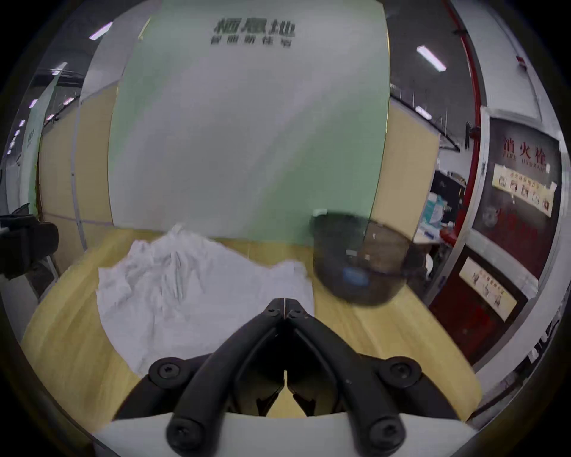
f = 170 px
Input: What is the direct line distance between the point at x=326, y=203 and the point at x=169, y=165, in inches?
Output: 23.1 in
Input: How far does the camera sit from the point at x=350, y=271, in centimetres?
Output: 34.8 cm
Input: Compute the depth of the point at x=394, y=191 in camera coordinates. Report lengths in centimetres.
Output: 66.1 cm
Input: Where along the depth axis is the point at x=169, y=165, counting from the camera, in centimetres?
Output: 48.1 cm
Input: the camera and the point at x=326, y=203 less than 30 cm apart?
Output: No
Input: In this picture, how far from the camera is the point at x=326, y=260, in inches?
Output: 15.7 in
